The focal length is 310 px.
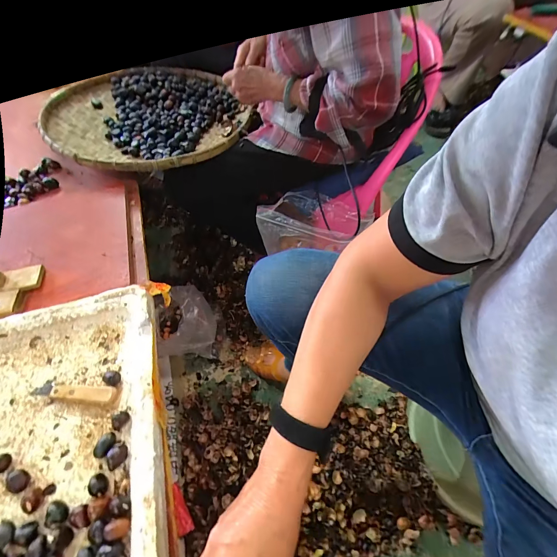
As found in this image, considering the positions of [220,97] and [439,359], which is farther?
[220,97]

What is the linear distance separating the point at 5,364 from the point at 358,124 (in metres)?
0.726

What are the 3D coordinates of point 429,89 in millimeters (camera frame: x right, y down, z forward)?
(341, -425, 693)

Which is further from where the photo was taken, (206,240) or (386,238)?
(206,240)

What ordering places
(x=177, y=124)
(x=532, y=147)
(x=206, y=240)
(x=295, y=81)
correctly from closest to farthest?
1. (x=532, y=147)
2. (x=295, y=81)
3. (x=177, y=124)
4. (x=206, y=240)

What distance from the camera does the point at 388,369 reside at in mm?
422

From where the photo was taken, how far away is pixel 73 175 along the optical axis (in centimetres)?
74.1

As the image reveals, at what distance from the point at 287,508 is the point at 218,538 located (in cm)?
6.7

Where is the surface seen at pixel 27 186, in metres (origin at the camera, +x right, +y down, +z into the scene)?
(-0.571, -0.209, 0.699)

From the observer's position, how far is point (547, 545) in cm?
30.2

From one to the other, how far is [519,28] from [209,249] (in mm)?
1195

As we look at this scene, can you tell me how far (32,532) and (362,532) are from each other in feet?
1.797

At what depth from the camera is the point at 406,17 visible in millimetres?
576

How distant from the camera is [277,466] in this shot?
0.287 metres

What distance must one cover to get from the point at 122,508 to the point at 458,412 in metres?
0.415

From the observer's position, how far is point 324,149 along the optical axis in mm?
682

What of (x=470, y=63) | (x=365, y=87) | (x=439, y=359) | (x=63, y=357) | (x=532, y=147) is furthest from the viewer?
(x=470, y=63)

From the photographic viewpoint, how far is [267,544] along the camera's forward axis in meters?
0.259

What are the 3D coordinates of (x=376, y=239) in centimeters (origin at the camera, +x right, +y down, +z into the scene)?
(9.7, -3.8, 30.3)

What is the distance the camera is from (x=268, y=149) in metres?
0.701

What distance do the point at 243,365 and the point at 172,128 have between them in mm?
668

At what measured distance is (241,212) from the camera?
835mm
